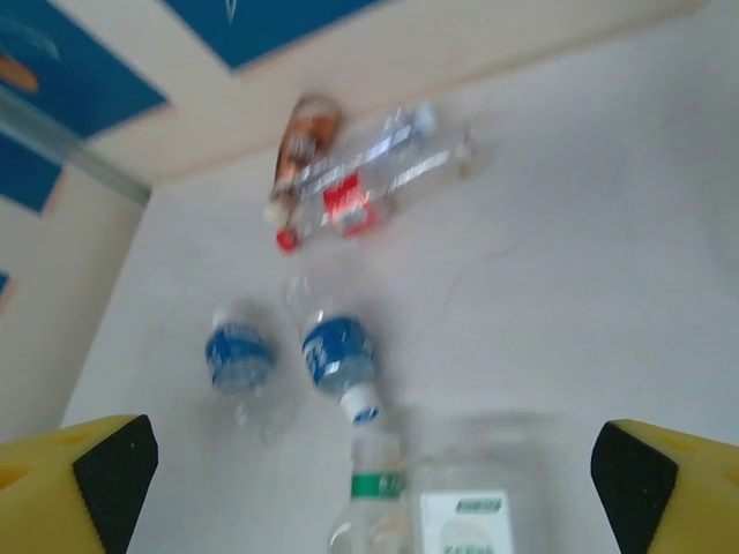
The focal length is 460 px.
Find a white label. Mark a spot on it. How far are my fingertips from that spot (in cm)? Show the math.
Where the fingertips would meet: pixel (373, 439), depth ~ 9.4 cm
White label: pixel (465, 522), depth ~ 29.1 cm
Forward = object depth - fingertip depth = 29.1 - 9.4 = 19.7 cm
Right of the fingertips ~ 6.2 cm
Down from the fingertips ~ 12.5 cm
Total distance = sqrt(forward**2 + right**2 + down**2) = sqrt(19.7**2 + 6.2**2 + 12.5**2) = 24.1 cm
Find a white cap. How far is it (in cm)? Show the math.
Pixel: (360, 401)
Edges: (353, 387), (370, 421)
Size in the image = sqrt((370 - 353)**2 + (421 - 387)**2) = 38 px
True size ~ 3.2 cm
Depth = focal length * true size / size in the image = 460 * 3.2 / 38 = 38.7 cm
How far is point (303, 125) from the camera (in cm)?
57.0
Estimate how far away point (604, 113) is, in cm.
41.8
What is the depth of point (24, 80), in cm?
65.1
